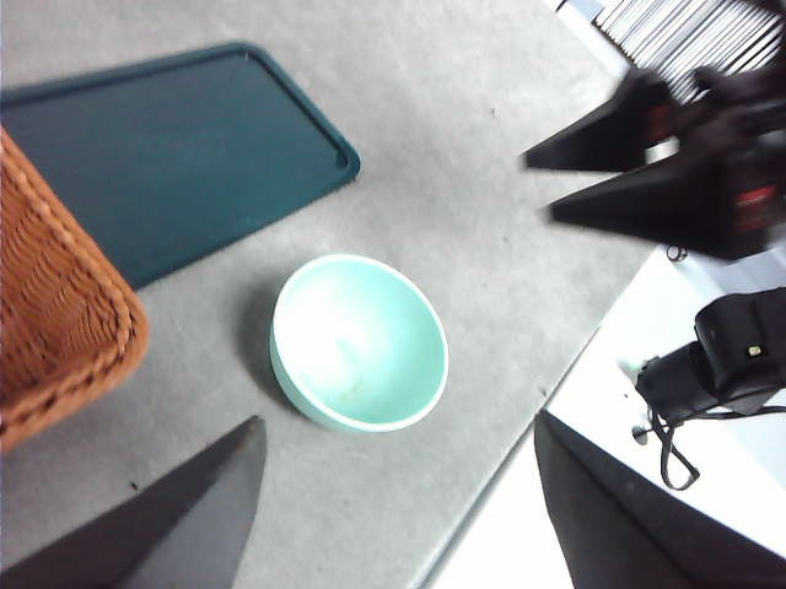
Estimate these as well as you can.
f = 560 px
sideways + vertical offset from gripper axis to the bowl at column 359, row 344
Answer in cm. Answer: left by 3.3, then down by 10.7
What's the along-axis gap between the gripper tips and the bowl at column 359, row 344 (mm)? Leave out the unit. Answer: 268
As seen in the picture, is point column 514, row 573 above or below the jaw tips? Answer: below
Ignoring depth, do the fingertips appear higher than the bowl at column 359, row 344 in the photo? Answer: no
